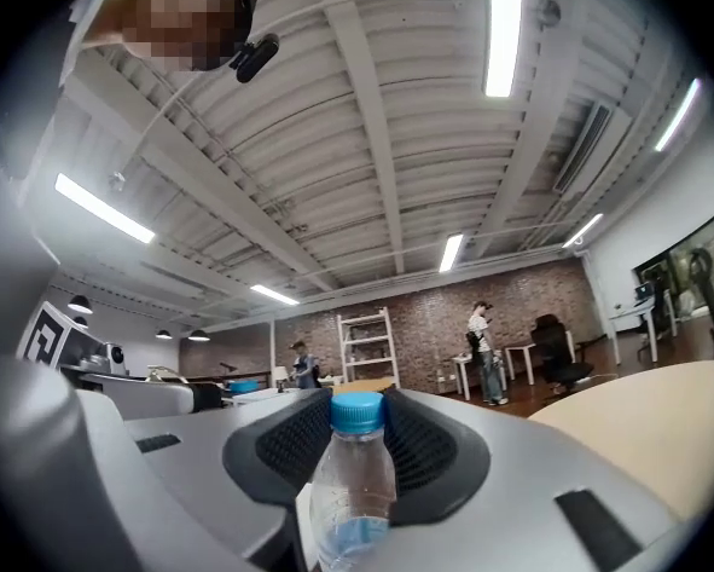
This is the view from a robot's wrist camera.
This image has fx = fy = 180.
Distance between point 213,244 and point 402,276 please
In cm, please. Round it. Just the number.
367
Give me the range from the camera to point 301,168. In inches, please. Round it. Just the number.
69
